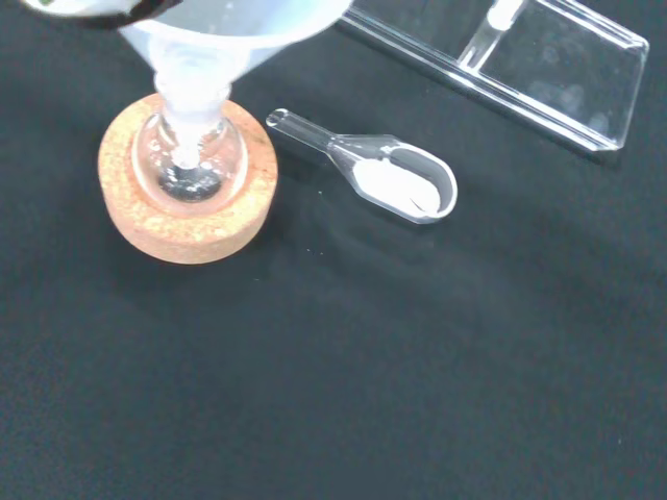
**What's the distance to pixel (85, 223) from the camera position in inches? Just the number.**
11.7

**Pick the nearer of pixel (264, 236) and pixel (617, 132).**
pixel (264, 236)

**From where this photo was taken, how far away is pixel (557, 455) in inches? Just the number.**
12.5

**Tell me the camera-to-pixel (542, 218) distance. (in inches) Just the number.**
14.3

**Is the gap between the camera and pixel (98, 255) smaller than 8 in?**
no

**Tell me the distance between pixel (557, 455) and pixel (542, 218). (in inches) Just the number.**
5.1

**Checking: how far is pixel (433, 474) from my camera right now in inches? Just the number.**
11.7

